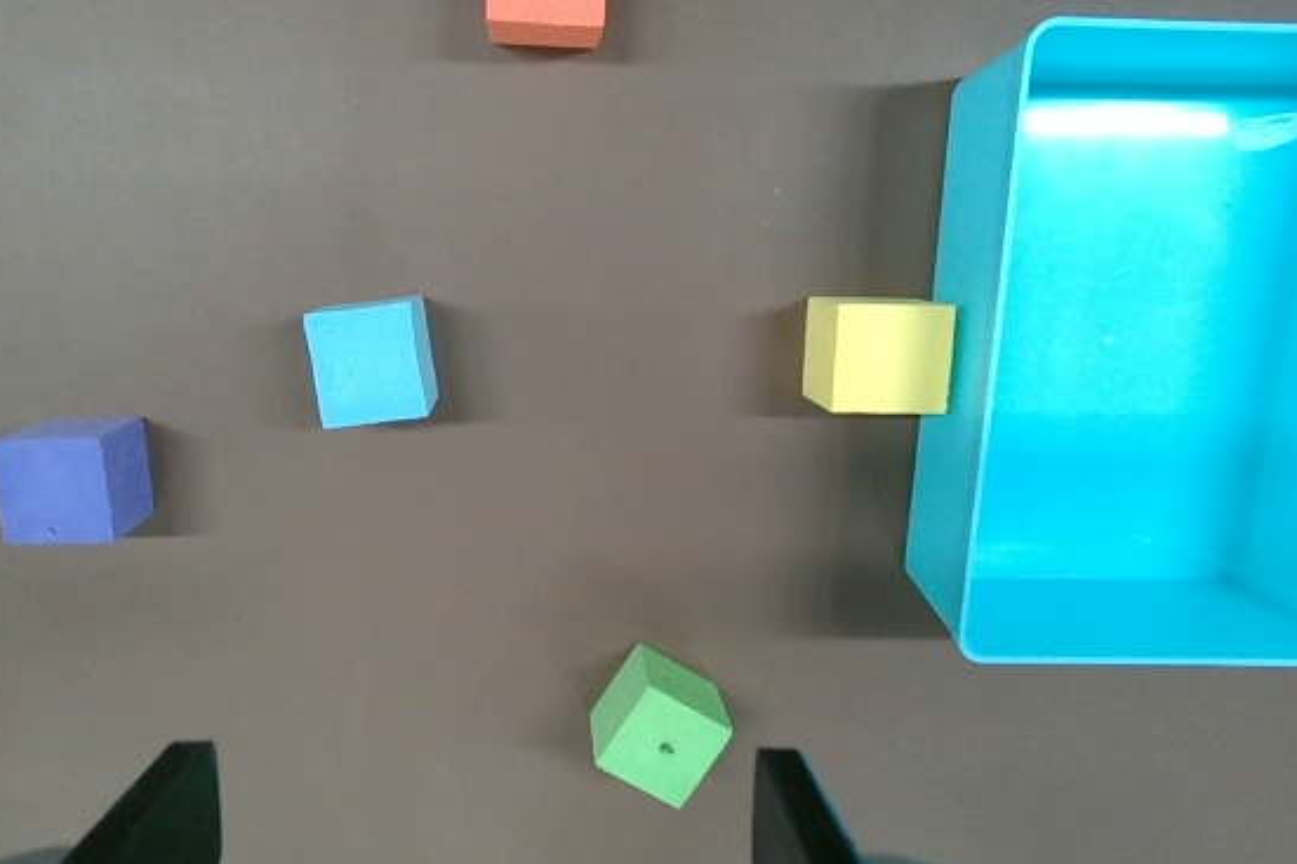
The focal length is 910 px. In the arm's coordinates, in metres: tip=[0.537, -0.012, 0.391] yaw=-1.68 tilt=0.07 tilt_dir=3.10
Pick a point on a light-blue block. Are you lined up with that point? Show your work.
Light-blue block: pixel (368, 349)
Going straight down, the gripper lands at: (526, 416)
Error right in the picture ≈ -0.083 m
Error up in the picture ≈ 0.046 m
Picture right, in the arm's axes = (cos(yaw), sin(yaw)) = (cos(-1.68), sin(-1.68)) = (-0.109, -0.994)
Picture up, in the arm's axes = (-sin(yaw), cos(yaw)) = (0.994, -0.109)
Move = error right × picture right + error up × picture up = -0.083 × (-0.109, -0.994) + 0.046 × (0.994, -0.109) = (0.055, 0.077) m
Goal = tip + move = (0.537, -0.012) + (0.055, 0.077) = (0.592, 0.065) m
Distance to move = √(0.055² + 0.077²) = 0.095 m
Lined up (within 0.02 m)? 0.095 ≥ 0.02, so no
